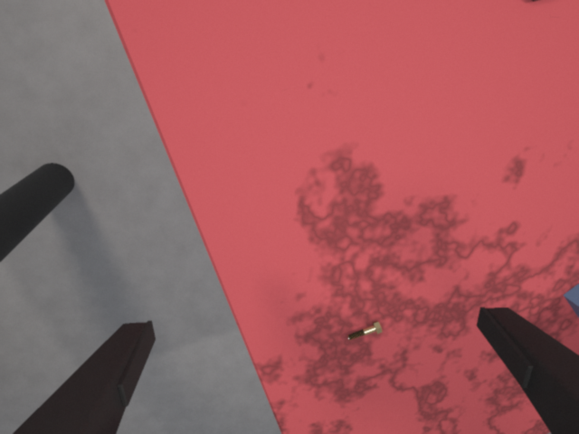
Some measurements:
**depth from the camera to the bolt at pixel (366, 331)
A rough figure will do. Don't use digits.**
Twenty-eight centimetres.

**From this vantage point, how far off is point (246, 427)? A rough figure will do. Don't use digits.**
One hundred forty-six centimetres.

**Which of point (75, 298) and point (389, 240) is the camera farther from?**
Point (75, 298).

